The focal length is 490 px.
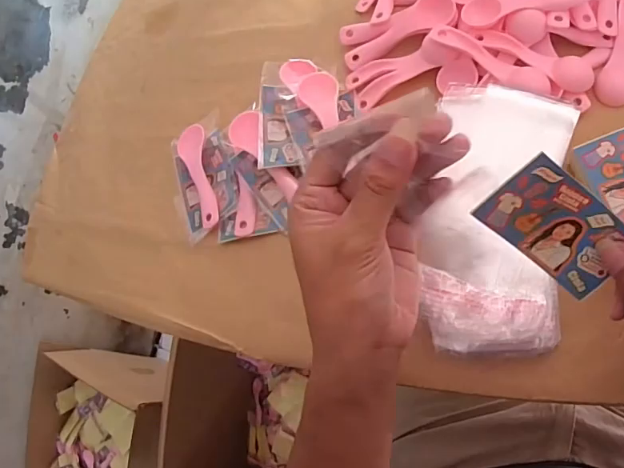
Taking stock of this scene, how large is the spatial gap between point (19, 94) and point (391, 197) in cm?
109.3

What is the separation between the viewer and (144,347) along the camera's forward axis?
5.152ft

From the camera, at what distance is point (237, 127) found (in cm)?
44.7

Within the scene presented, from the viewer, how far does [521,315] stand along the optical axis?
0.295m

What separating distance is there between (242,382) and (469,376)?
0.607 meters

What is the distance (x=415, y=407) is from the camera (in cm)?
54.0

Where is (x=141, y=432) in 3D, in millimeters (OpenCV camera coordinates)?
(-374, 392, 912)

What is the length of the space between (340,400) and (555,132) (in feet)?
0.794

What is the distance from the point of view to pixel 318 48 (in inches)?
18.19

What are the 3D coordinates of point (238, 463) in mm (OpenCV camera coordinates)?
(-163, 425, 859)

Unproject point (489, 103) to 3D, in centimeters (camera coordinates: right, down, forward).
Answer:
(13.2, -10.0, 34.7)

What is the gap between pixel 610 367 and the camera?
30.0 centimetres

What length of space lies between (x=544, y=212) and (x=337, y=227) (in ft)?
0.371

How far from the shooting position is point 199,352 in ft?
2.717

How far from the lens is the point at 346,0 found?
0.477m

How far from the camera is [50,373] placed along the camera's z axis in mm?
1179
